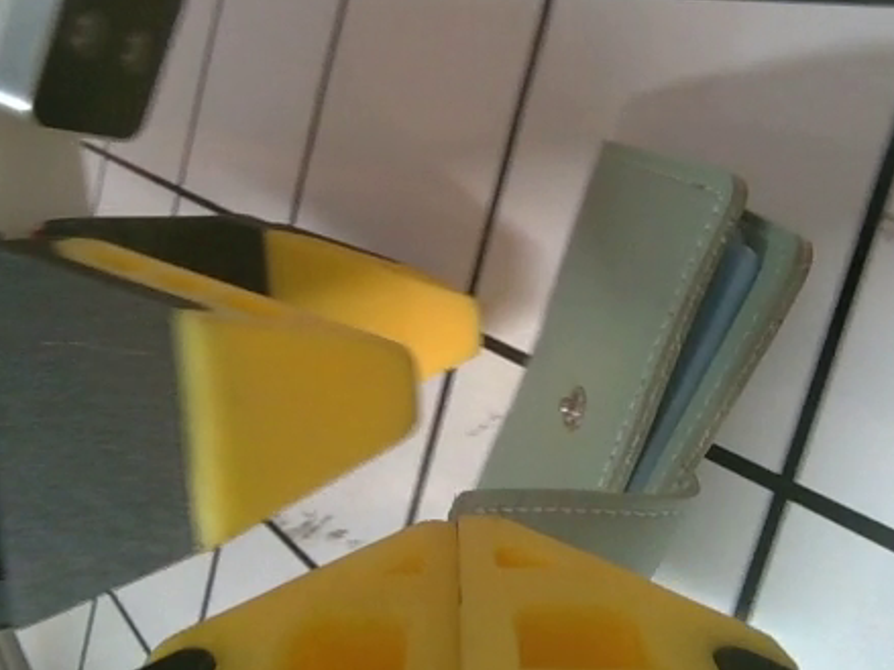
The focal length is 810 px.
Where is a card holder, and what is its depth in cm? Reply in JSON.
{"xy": [677, 288], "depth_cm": 15.3}
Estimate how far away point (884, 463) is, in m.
0.151
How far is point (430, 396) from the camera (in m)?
0.242
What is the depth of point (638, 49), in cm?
19.9
